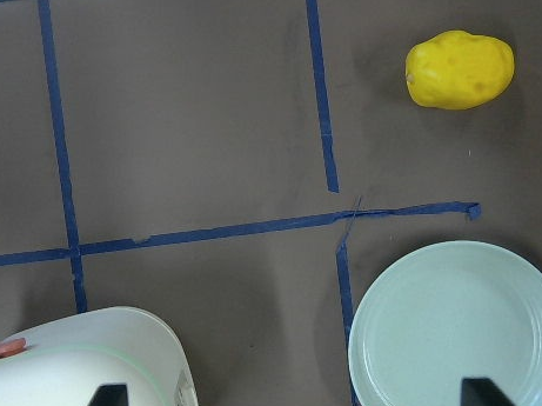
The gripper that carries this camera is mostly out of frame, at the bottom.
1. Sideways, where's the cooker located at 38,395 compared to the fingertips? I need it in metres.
left 0.140 m
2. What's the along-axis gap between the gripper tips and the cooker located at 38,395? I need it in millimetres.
159 mm
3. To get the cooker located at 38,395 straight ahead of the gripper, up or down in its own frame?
down
